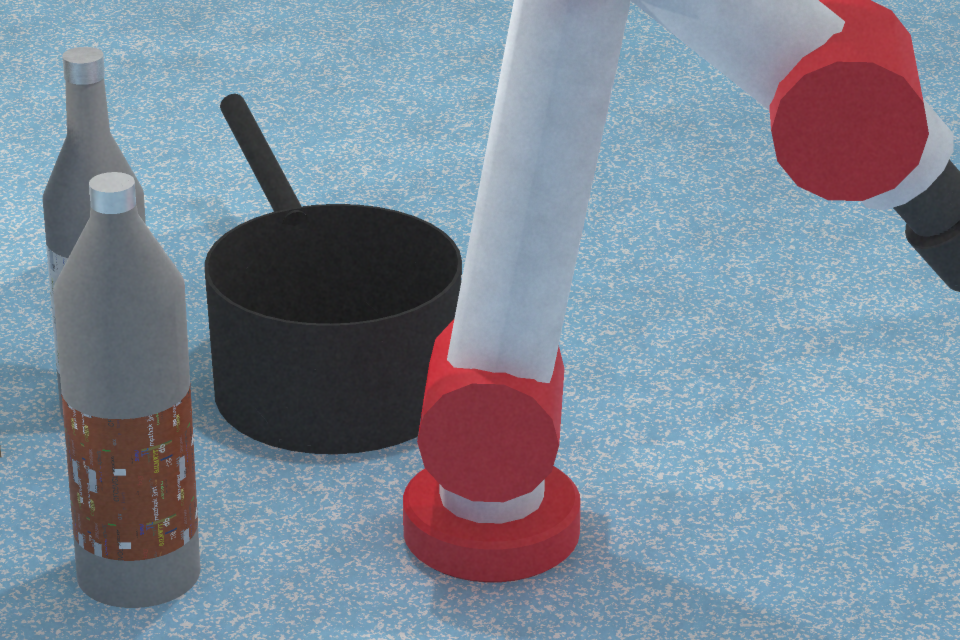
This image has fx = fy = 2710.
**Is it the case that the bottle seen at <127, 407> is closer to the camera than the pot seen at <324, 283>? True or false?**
true

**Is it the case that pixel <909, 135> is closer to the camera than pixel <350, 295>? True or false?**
true

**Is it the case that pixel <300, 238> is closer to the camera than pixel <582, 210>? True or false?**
false

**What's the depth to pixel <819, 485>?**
6.7 ft.

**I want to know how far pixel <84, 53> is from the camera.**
It's about 6.5 ft away.

